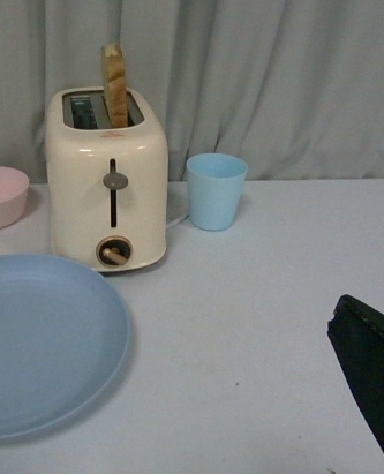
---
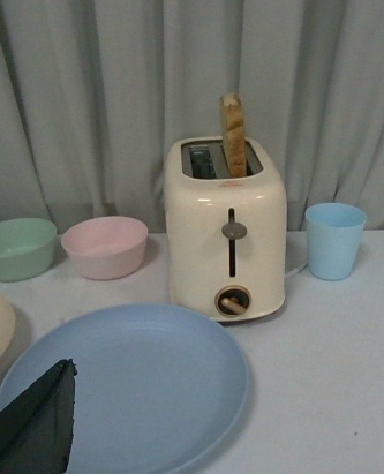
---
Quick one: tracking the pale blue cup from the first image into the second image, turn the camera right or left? right
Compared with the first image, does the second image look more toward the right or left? left
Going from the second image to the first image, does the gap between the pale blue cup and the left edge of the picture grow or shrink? shrink
